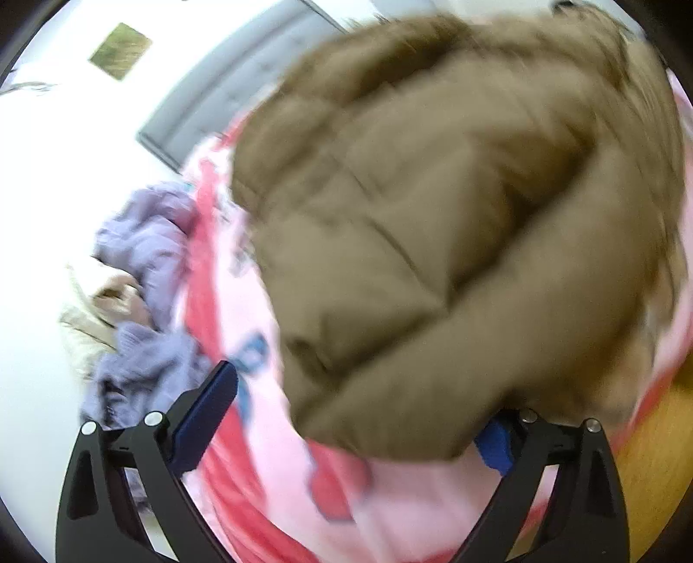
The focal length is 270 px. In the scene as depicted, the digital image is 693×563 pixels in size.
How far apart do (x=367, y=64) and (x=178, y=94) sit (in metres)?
1.883

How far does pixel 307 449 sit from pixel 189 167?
1658 millimetres

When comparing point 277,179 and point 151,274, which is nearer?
point 277,179

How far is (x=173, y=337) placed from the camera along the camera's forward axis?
34.6 cm

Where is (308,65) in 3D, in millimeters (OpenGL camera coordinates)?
(-45, 299, -254)

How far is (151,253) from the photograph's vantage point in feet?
1.558

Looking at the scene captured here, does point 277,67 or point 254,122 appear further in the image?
point 277,67

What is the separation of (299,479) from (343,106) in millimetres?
350

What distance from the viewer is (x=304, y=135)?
0.236 metres

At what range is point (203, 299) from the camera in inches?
16.13

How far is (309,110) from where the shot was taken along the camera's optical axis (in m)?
0.235

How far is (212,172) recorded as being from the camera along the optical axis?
39.13 inches

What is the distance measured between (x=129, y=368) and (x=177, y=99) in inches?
74.66

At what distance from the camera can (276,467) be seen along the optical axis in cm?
20.4

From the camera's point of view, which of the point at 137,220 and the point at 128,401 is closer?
the point at 128,401

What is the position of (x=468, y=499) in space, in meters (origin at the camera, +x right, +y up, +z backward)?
(0.080, -0.133, -0.118)

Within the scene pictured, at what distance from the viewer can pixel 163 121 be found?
4.119 ft

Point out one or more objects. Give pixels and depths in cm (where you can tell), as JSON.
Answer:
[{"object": "brown puffer jacket", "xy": [455, 225]}, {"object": "pink blanket", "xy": [277, 468], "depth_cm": 20.2}, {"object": "grey headboard", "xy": [243, 87], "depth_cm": 128.1}]
